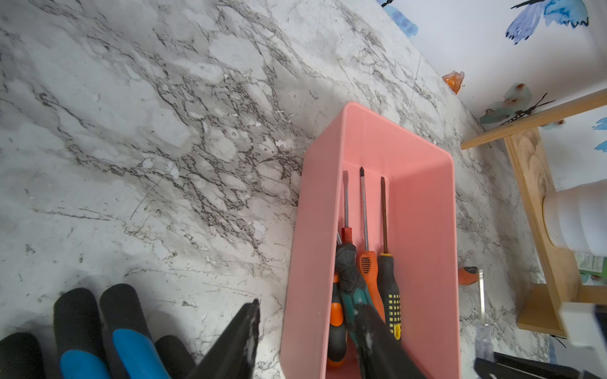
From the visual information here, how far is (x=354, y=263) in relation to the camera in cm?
21.7

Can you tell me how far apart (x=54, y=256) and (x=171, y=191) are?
0.077m

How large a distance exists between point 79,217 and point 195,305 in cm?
10.1

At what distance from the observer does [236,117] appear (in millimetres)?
211

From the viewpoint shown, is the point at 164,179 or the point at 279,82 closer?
the point at 164,179

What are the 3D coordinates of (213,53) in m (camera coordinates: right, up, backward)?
(-0.091, 0.129, -0.208)

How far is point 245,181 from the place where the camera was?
0.208 m

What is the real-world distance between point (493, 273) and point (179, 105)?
1.890ft

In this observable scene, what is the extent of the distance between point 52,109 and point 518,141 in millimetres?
578

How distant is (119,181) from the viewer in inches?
6.36

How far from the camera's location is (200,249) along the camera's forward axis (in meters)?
0.182

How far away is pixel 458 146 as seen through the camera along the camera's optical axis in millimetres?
416

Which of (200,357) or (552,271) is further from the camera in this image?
(552,271)

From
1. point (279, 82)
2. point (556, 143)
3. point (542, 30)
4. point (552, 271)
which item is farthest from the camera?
point (556, 143)

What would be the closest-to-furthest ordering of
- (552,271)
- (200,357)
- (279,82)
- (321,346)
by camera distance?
(321,346) → (200,357) → (279,82) → (552,271)

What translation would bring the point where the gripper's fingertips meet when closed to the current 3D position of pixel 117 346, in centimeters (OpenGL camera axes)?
(-11.2, -3.4, -3.0)

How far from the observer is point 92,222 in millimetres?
151

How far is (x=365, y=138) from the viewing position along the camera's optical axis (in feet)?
0.719

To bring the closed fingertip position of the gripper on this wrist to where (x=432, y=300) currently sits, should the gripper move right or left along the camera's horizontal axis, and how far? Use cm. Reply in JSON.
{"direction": "right", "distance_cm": 12.4}

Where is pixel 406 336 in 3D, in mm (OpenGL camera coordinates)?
(106, -142, -225)

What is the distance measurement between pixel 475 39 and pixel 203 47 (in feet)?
1.447

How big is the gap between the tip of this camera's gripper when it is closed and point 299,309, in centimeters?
9.1

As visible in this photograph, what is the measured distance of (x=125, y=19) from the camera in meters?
0.177

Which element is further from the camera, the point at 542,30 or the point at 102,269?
the point at 542,30

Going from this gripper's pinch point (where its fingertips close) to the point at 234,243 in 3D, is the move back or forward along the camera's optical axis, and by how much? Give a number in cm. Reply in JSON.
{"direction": "forward", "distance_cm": 10.0}

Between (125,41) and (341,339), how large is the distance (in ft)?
1.006

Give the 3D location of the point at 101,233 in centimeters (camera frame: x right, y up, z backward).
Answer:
(-14.7, -2.7, -15.3)
